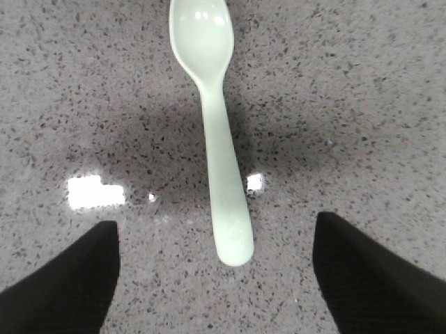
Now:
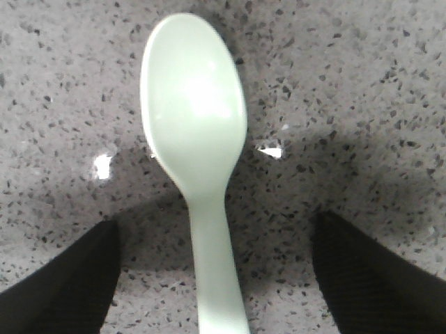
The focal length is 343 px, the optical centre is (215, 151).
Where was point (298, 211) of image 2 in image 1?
[268, 102]
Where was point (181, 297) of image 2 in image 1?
[195, 164]
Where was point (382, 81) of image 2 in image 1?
[312, 17]
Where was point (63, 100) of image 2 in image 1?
[117, 30]
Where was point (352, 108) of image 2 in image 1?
[296, 33]
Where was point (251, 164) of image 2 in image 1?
[237, 71]
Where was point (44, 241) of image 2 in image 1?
[102, 127]
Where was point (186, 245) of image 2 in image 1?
[197, 127]
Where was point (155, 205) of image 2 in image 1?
[176, 100]
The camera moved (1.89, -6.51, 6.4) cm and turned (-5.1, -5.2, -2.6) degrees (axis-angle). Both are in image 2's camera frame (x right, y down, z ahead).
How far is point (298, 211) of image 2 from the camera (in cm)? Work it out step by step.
Match in image 1: (268, 102)
Lens distortion: small
Without the rotation = (268, 102) rotated by (5.1, 5.2, 2.6) degrees = (305, 72)
Parallax in y = 72 - 211 = -139 px
Pixels from centre = 72 - 151 = -79 px
Depth = (focal length × move down - pixels from centre × move ahead) / parallax = (343 × (-6.51) - (-79) × 6.4) / (-139) = (-2232.93 - (-505.6)) / (-139) = -1727.33 / (-139) = 12.4 cm
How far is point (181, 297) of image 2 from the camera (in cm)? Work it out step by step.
Match in image 1: (195, 164)
Lens distortion: small
Without the rotation = (195, 164) rotated by (5.1, 5.2, 2.6) degrees = (226, 133)
Parallax in y = 133 - 297 = -164 px
Pixels from centre = 133 - 151 = -18 px
Depth = (focal length × move down - pixels from centre × move ahead) / parallax = (343 × (-6.51) - (-18) × 6.4) / (-164) = (-2232.93 - (-115.2)) / (-164) = -2117.73 / (-164) = 12.9 cm
